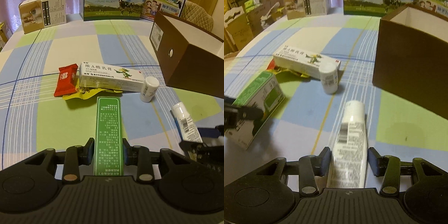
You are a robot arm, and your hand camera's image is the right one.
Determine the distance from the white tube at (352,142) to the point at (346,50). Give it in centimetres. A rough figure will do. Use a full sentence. The white tube at (352,142) and the point at (346,50) are 24 centimetres apart.
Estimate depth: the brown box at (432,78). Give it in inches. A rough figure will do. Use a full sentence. The brown box at (432,78) appears at a camera distance of 6 inches.
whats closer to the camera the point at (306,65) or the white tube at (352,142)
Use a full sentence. Checking the point at (306,65) against the white tube at (352,142), the one with less depth is the white tube at (352,142).
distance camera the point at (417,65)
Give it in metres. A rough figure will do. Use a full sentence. The point at (417,65) lies at roughly 0.15 metres from the camera.
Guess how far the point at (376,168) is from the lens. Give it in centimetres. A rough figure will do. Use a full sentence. From the viewpoint of this photo, the point at (376,168) is 10 centimetres away.
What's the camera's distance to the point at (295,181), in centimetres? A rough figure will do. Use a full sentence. The point at (295,181) lies at roughly 15 centimetres from the camera.
